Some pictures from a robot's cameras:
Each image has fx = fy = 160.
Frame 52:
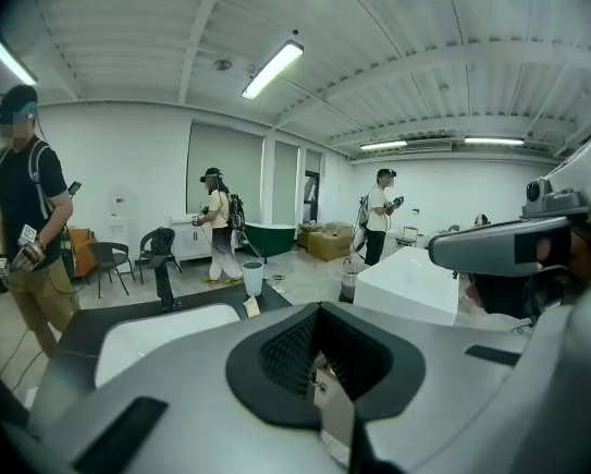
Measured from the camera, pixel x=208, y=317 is 1.7 feet away.
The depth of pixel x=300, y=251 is 11.8 feet.
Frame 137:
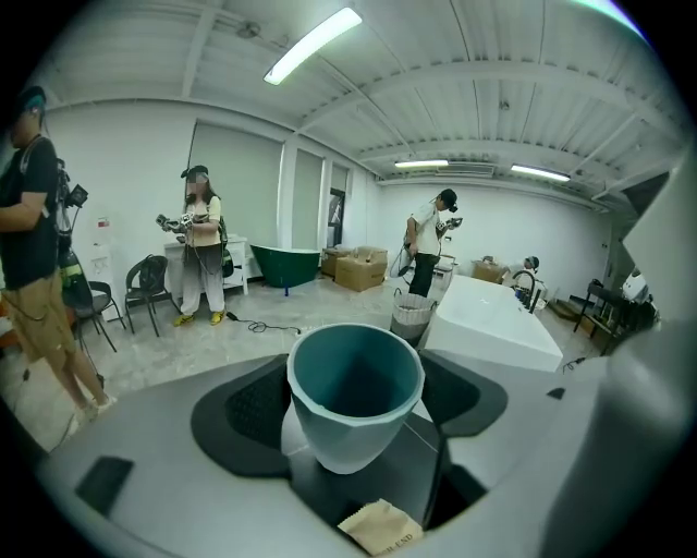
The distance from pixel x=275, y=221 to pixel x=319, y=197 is 3.8 feet.
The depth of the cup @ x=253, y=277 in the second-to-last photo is 2.0 feet.
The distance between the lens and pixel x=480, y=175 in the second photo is 9.0 feet.
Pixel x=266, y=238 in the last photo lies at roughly 8.9 feet from the camera.
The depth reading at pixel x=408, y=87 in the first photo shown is 4.7 feet.
